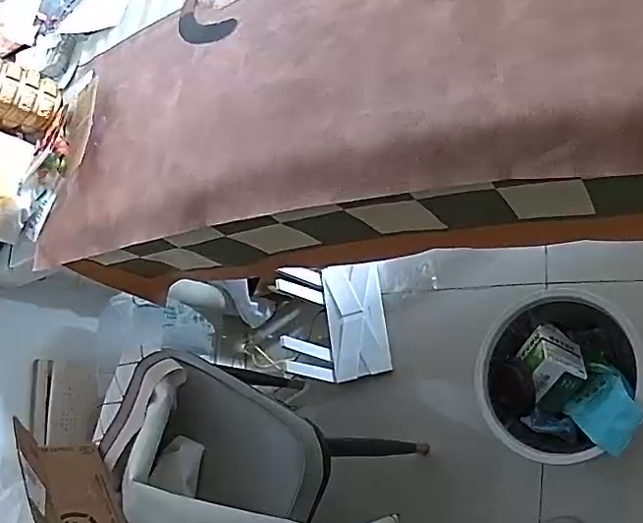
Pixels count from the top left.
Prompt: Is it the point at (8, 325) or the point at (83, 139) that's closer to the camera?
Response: the point at (83, 139)

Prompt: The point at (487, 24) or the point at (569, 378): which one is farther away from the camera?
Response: the point at (569, 378)

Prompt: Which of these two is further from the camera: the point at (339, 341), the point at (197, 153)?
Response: the point at (339, 341)

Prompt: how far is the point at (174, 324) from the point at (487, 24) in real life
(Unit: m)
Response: 0.754 m

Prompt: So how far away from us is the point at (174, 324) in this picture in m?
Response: 1.041 m

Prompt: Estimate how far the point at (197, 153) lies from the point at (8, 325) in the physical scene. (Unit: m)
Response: 0.554 m

